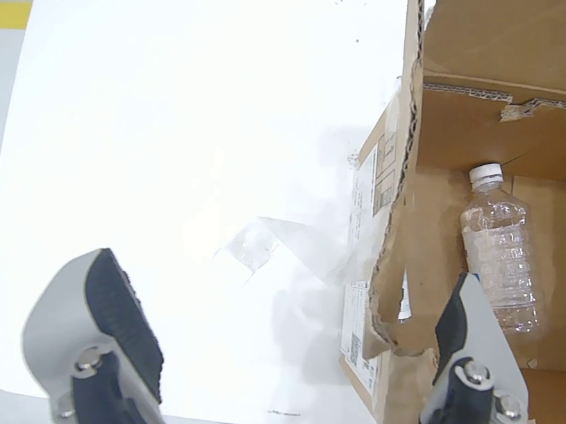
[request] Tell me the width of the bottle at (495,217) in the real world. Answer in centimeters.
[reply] 6.3
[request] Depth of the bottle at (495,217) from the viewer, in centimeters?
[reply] 33.2
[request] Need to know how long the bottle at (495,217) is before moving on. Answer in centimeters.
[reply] 18.0
